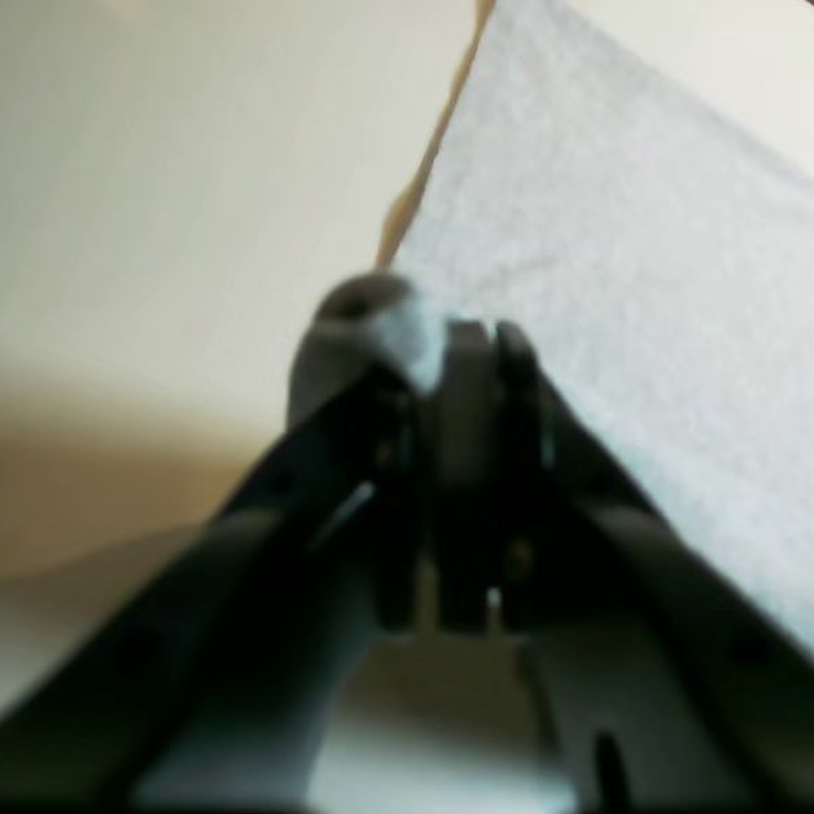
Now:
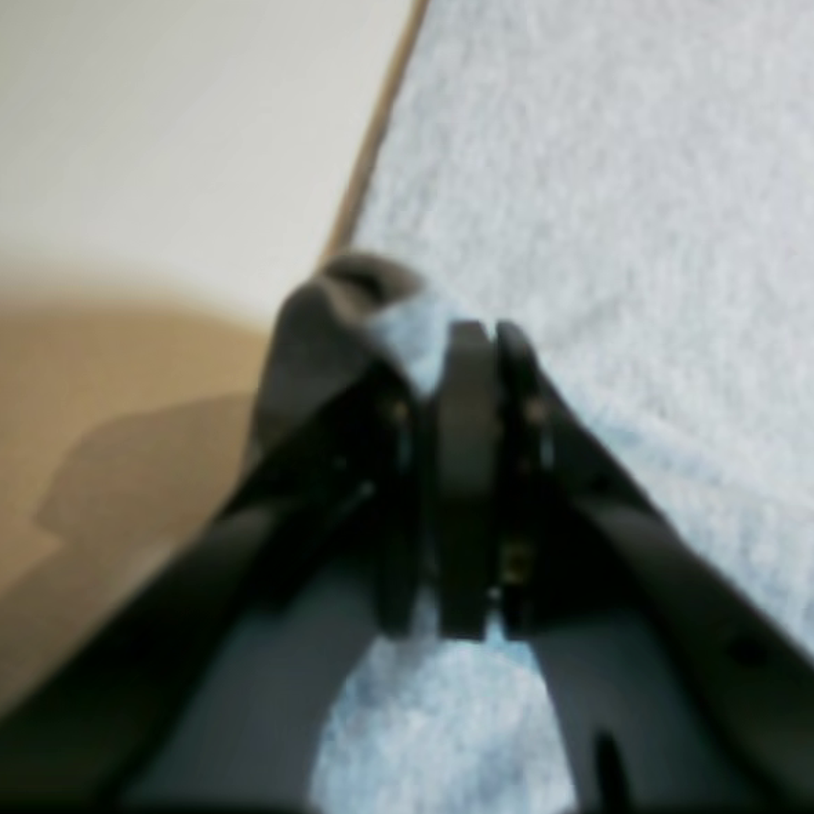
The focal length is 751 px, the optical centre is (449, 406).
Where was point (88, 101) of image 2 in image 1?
[291, 118]
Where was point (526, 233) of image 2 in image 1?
[512, 218]
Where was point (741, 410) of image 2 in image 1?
[628, 325]
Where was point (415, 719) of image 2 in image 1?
hidden
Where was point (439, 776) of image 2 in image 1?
hidden
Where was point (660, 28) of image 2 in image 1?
[588, 124]
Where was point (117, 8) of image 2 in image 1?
[303, 75]
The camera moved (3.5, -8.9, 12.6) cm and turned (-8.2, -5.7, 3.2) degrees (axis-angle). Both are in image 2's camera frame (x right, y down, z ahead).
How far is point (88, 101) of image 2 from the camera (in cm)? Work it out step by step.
Match in image 1: (291, 118)
Lens distortion: small
Corrected for the turn = (291, 118) rotated by (8.2, 5.7, -3.2) degrees = (340, 1)
Parallax in x = 340 − 88 = 252 px
Pixels from centre = 340 − 449 = -109 px
Depth = (focal length × move right − pixels from centre × move ahead) / parallax = (751 × 3.5 − (-109) × 12.6) / 252 = (2628.5 − (-1373.4)) / 252 = 4001.9 / 252 = 15.9 cm
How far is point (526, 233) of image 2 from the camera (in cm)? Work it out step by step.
Match in image 1: (512, 218)
Lens distortion: small
Corrected for the turn = (512, 218) rotated by (8.2, 5.7, -3.2) degrees = (579, 90)
Parallax in y = 90 − 233 = -143 px
Pixels from centre = 90 − 406 = -316 px
Depth = (focal length × move down − pixels from centre × move ahead) / parallax = (751 × (-8.9) − (-316) × 12.6) / (-143) = (-6683.9 − (-3981.6)) / (-143) = -2702.3 / (-143) = 18.9 cm
